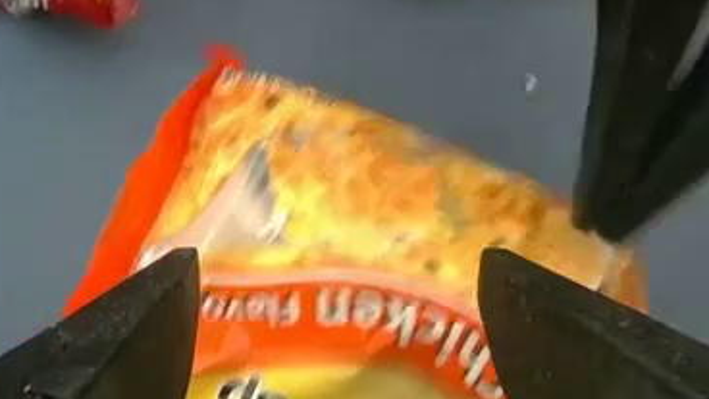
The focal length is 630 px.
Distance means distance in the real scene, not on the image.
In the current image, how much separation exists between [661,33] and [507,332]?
0.065 metres

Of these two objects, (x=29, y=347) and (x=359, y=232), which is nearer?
(x=29, y=347)

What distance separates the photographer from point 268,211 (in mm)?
138

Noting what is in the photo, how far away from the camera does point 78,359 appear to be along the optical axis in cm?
6.5

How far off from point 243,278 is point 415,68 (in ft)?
0.321

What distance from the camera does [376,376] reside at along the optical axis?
12.9 centimetres

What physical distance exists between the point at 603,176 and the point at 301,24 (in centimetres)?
10.4

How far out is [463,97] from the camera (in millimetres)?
199

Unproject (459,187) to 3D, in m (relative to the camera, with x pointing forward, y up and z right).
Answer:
(0.150, 0.003, 0.024)

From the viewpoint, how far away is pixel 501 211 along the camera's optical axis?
0.150 meters

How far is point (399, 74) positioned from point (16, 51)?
114 millimetres

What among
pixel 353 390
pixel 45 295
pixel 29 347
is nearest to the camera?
pixel 29 347

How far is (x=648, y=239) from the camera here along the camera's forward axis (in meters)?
0.197

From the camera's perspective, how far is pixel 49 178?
0.157 meters

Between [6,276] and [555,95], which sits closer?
[6,276]

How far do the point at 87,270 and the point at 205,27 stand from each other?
81mm

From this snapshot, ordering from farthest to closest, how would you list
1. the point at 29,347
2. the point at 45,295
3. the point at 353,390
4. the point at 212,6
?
1. the point at 212,6
2. the point at 45,295
3. the point at 353,390
4. the point at 29,347

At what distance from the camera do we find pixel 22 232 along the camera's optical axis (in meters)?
0.151

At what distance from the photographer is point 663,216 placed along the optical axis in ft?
0.661

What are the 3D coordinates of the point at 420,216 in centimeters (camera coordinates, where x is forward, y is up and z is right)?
(14.4, -0.4, 1.4)

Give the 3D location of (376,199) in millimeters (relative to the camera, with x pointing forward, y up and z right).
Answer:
(143, 0, 5)

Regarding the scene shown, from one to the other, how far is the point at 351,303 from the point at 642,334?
2.53 inches
